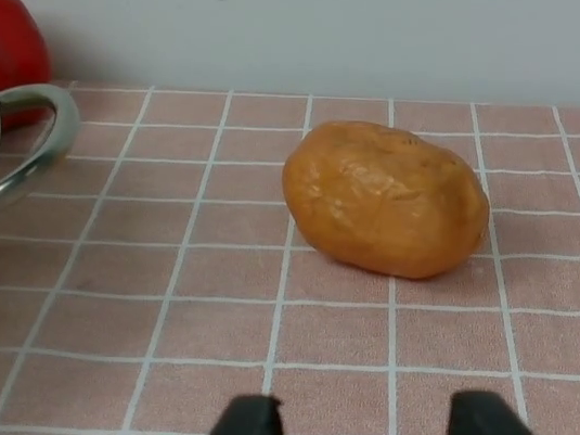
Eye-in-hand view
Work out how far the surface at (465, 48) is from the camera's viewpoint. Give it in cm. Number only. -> 58.4
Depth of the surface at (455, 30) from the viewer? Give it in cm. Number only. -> 57.9
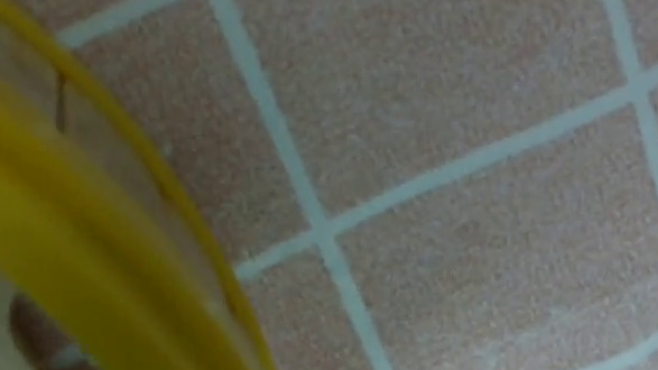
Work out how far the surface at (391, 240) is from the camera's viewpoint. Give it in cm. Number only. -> 13.6
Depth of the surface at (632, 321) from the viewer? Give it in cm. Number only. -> 15.0
